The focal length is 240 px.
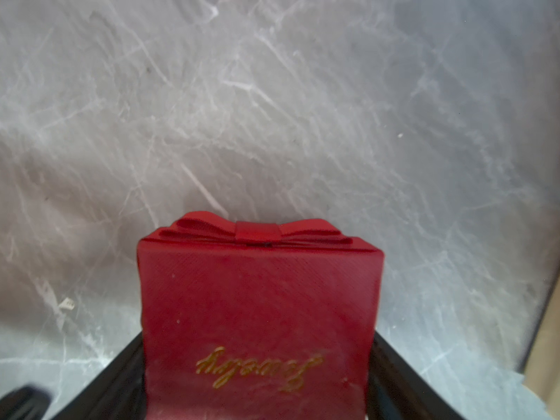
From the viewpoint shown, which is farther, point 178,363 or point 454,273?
point 454,273

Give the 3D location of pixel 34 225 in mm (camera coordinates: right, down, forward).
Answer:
(-124, 8, 106)

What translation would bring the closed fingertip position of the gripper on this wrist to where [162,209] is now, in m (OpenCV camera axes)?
(-0.049, -0.049, 0.015)

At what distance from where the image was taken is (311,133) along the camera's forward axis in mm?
112

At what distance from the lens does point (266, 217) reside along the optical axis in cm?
11.5

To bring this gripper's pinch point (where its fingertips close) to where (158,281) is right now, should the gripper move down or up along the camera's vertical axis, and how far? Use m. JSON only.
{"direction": "up", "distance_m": 0.028}

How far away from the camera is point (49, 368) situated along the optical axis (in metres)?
0.12

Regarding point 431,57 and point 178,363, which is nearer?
point 178,363

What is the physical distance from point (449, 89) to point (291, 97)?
2.85 inches

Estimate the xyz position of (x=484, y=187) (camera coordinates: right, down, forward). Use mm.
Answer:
(96, -10, 121)

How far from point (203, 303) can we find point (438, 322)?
0.390 feet

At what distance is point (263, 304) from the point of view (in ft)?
0.25

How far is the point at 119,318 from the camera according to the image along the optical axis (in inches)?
4.54

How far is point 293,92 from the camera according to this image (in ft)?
0.36

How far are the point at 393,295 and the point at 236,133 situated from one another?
10.7 cm

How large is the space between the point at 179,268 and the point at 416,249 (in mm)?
110

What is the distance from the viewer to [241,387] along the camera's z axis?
7.8 centimetres

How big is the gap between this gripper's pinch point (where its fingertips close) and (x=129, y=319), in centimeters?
7.2

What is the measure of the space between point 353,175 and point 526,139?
8.0cm

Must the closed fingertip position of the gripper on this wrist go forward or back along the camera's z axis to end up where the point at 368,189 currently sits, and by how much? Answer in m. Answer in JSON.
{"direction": "forward", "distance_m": 0.021}

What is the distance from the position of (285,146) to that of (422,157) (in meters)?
0.06

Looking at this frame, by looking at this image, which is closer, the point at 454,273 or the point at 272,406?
the point at 272,406

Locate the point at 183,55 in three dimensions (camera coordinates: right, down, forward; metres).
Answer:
(-0.045, -0.067, 0.103)

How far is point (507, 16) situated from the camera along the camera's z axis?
113 millimetres

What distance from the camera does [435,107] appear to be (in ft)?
0.38
